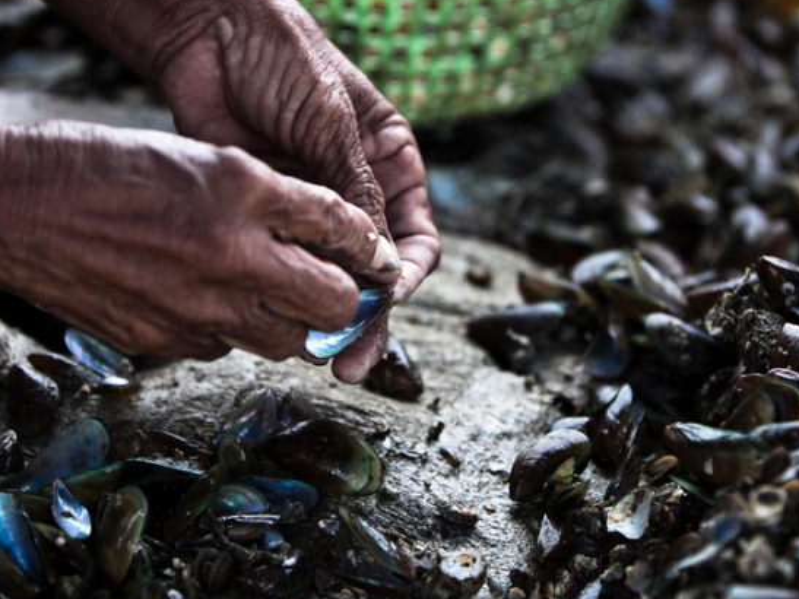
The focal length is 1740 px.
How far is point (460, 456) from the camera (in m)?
0.793
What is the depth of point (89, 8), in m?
0.801
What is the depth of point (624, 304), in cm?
85.7
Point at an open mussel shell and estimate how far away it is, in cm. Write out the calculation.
Location: (326, 456)
Edges: (269, 439), (380, 474)
Apparent size = √((380 - 269)² + (474 - 439)²) = 116 px
Physical size ≈ 5.0 cm
Depth = focal length × physical size / apparent size = 1740 × 5.0 / 116 = 75.0 cm
